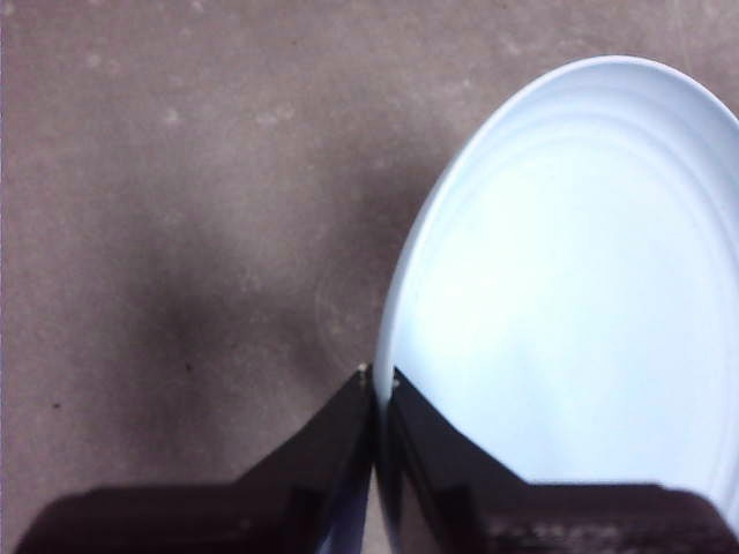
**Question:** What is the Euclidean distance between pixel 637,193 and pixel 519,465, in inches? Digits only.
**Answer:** 4.3

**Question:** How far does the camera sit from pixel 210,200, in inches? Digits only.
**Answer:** 15.1

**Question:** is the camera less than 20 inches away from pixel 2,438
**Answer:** yes

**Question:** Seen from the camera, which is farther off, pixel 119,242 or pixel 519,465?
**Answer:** pixel 119,242

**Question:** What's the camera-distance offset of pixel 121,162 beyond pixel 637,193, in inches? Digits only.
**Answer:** 7.4

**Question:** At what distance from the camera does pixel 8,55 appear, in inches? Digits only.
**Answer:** 16.0

